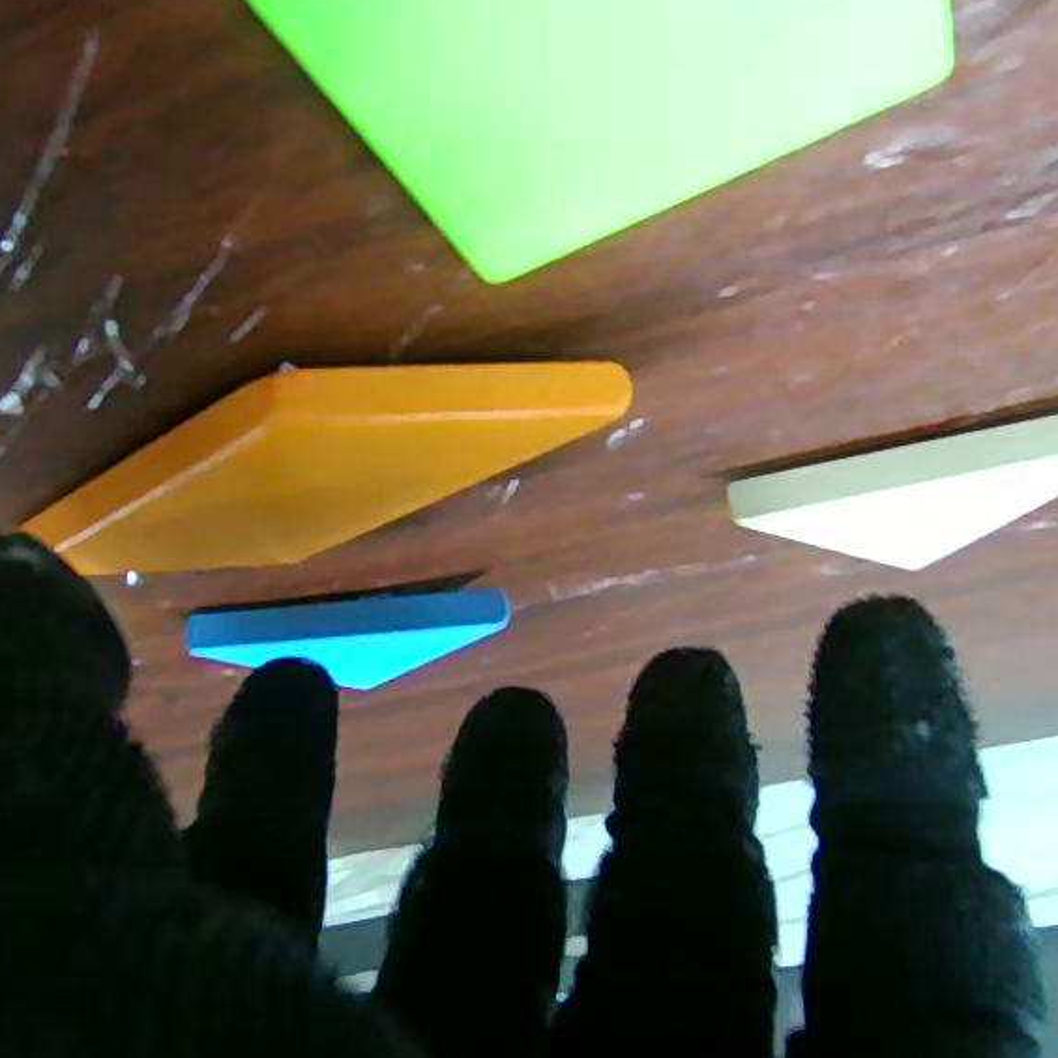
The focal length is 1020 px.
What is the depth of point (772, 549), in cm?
22.0
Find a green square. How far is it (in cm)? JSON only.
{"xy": [566, 92], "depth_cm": 9.3}
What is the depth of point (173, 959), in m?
0.058
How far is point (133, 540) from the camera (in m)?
0.160
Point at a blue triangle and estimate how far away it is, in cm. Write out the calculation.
Location: (382, 635)
Edges: (197, 656), (494, 634)
Apparent size = √((494 − 197)² + (656 − 634)²) = 298 px
True size ≈ 6.3 cm
Depth = focal length × true size ÷ apparent size = 1020 × 6.3 ÷ 298 = 21.6 cm
